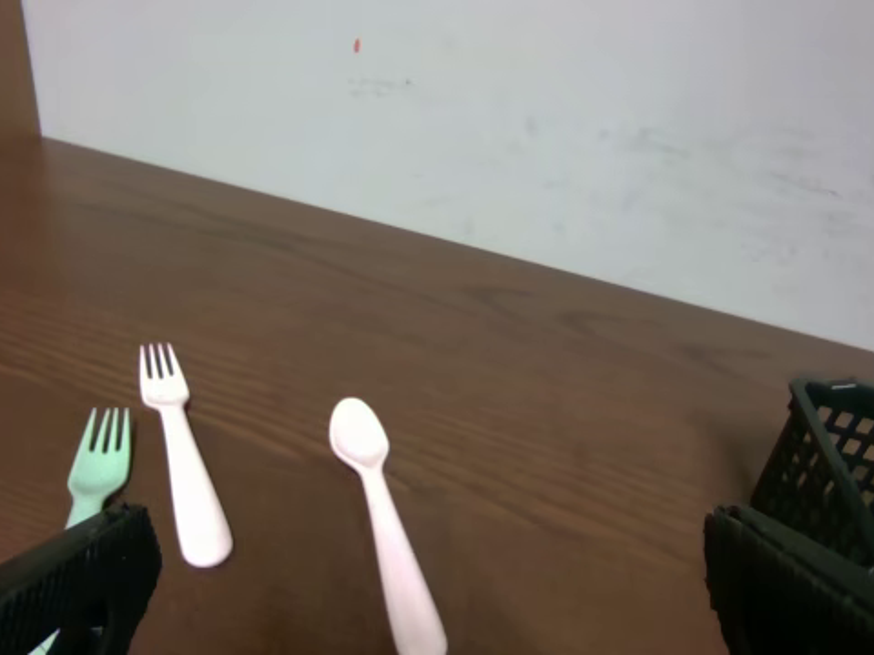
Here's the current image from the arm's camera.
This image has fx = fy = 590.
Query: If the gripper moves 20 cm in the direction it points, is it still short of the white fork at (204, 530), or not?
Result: Nope.
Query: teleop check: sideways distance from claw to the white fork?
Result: My estimate is 10.2 cm left.
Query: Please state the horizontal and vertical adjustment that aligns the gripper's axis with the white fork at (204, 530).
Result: Go 10.2 cm left and 13.2 cm down.
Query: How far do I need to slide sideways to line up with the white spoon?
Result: Probably 3.8 cm left.
